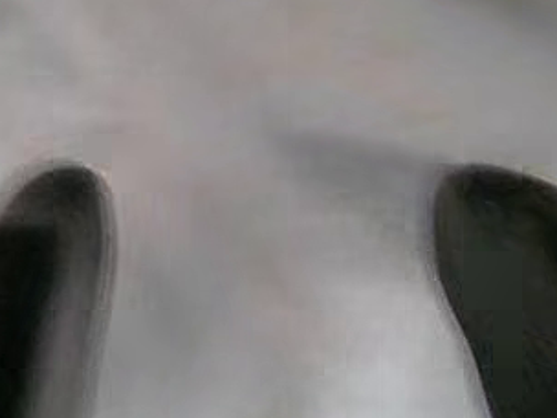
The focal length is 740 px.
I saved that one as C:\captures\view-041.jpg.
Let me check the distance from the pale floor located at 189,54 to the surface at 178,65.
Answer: 0.7 inches
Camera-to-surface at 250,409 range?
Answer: 25.6 inches
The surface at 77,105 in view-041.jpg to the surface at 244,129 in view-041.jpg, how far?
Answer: 6.9 inches
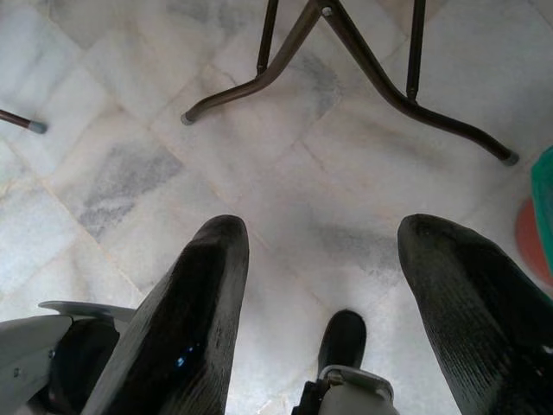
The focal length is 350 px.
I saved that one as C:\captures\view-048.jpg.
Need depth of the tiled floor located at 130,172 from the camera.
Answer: 30.7 inches
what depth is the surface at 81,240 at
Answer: 30.2 inches
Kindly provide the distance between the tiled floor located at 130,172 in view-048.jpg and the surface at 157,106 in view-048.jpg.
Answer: 6.5 inches
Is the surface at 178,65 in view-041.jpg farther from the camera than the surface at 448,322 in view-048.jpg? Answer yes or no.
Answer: Yes
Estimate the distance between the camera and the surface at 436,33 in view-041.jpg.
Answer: 31.4 inches
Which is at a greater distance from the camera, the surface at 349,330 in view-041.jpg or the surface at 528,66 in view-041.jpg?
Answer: The surface at 528,66 in view-041.jpg
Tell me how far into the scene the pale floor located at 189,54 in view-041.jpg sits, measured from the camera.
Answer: 30.2 inches
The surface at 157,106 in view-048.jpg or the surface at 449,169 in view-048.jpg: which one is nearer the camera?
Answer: The surface at 449,169 in view-048.jpg
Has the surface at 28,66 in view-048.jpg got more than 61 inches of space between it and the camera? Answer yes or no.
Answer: No
